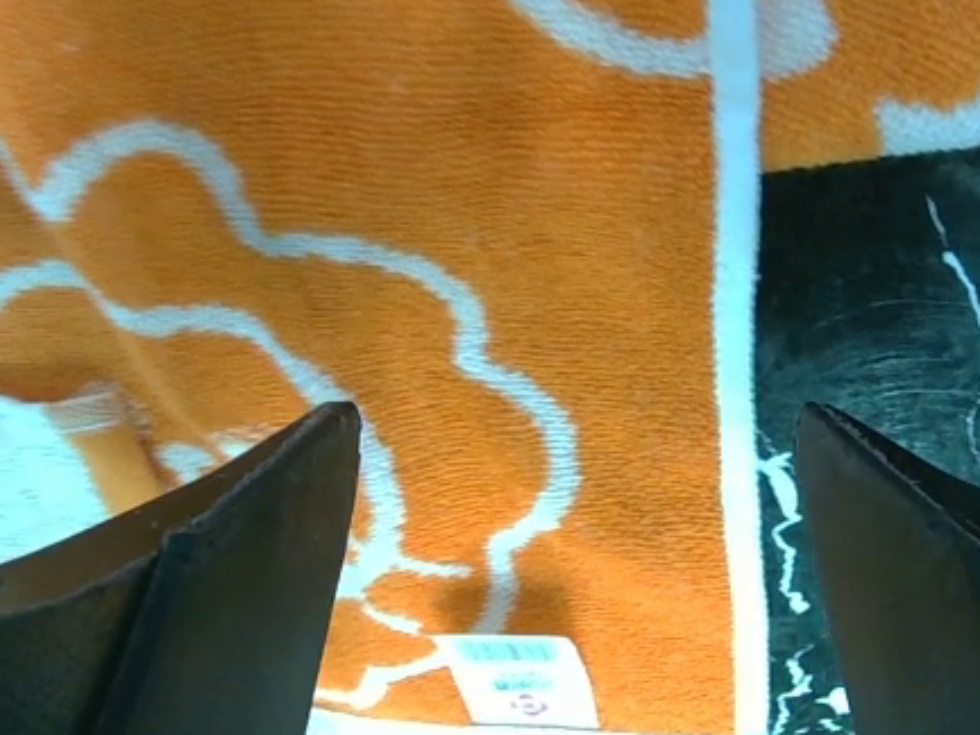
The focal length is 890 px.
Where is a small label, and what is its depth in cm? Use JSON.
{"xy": [513, 677], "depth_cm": 20.7}
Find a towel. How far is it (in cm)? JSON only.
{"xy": [286, 85], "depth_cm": 13.7}
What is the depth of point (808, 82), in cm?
13.0
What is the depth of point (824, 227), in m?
0.147
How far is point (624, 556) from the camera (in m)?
0.182
